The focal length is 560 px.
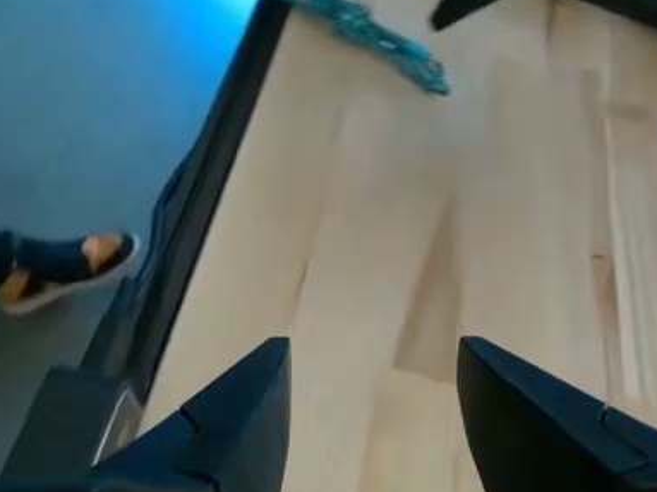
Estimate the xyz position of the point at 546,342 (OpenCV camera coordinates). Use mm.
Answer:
(113, 50, 286)

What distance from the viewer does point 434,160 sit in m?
0.331

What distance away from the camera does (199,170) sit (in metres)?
0.289

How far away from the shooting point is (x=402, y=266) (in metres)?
0.289

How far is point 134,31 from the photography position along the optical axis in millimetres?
1363

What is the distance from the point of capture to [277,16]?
1.184 ft

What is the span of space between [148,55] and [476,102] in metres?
1.159

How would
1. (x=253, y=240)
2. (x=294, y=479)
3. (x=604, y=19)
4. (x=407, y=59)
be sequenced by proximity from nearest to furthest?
(x=294, y=479) → (x=253, y=240) → (x=407, y=59) → (x=604, y=19)

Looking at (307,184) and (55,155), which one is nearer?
(307,184)

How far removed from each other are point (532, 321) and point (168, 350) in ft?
0.603

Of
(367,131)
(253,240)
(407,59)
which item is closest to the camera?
(253,240)

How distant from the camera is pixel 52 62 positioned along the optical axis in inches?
50.09

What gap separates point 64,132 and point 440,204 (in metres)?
1.099

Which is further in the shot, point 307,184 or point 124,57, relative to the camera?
point 124,57

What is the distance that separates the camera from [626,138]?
0.384 m

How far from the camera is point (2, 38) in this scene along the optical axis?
4.188 feet

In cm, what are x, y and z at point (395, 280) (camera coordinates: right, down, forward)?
(3.4, 1.8, 28.4)

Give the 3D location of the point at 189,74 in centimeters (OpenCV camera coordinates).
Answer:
(-32.9, -40.5, 132.7)

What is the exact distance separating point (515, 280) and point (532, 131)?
4.60 inches

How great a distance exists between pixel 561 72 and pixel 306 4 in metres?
0.189

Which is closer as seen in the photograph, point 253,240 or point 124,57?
point 253,240

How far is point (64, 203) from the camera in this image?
43.93 inches

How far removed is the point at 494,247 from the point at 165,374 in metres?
0.186
